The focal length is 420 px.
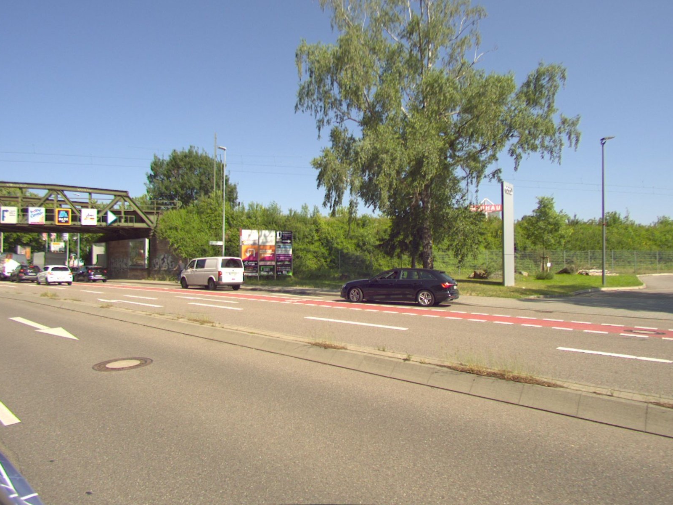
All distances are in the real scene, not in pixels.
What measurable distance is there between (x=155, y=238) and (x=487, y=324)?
34.0 meters

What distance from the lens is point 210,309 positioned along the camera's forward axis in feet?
44.1

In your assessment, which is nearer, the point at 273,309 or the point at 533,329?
the point at 533,329

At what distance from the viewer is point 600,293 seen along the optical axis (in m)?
22.6

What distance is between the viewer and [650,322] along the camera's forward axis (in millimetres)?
11723

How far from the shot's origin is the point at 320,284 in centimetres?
2784

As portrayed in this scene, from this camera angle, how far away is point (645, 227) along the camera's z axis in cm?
5363

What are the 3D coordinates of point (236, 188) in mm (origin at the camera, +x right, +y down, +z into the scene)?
(-14025, -8680, 58175)

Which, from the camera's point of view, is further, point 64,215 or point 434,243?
point 64,215

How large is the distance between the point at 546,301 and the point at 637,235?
44725 mm

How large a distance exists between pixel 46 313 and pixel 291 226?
28.2 m

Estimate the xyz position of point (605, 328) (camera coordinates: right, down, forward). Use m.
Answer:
(6.46, 1.77, 10.23)

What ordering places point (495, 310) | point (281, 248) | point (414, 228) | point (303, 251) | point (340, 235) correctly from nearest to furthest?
point (495, 310) < point (414, 228) < point (281, 248) < point (303, 251) < point (340, 235)

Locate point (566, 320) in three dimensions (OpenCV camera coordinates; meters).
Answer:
(6.50, 1.85, 12.00)

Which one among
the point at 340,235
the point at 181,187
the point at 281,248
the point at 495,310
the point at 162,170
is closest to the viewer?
the point at 495,310

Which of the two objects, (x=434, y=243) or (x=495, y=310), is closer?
(x=495, y=310)

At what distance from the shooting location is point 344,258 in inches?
1525

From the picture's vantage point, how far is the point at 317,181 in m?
21.9

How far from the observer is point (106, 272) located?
4654 centimetres

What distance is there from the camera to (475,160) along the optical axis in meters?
24.2

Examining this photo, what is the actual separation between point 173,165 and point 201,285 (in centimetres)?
3635

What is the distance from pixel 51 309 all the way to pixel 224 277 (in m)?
11.0

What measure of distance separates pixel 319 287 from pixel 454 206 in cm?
967
